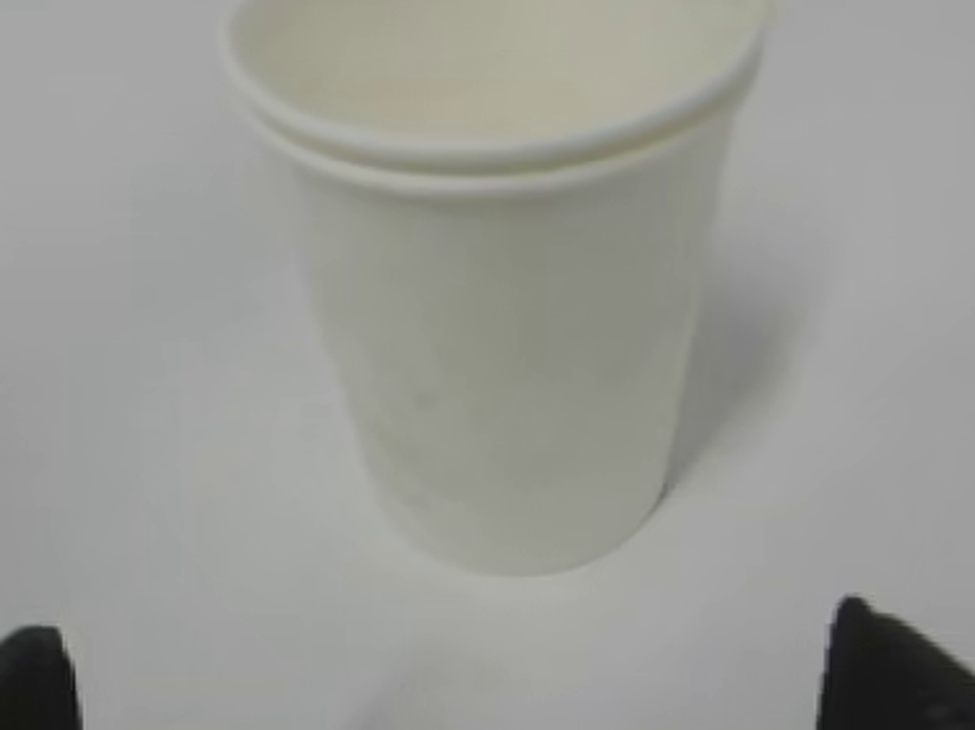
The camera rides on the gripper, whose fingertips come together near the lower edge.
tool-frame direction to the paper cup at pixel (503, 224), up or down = up
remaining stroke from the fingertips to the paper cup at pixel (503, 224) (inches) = 2.3
